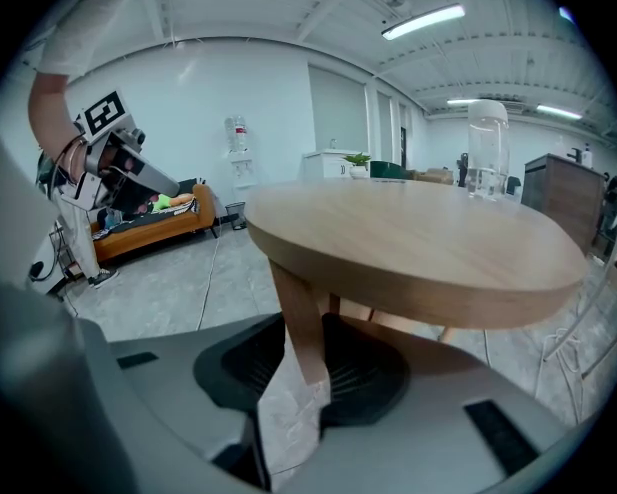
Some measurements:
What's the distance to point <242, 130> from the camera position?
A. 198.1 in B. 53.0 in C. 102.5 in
B
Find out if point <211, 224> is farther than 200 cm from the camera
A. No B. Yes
A
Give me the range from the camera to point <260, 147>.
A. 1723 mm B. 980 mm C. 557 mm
A
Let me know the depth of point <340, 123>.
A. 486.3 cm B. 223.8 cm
B
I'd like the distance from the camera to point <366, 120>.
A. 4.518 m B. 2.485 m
B
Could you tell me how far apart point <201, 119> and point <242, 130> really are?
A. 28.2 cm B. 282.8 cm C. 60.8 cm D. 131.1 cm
C
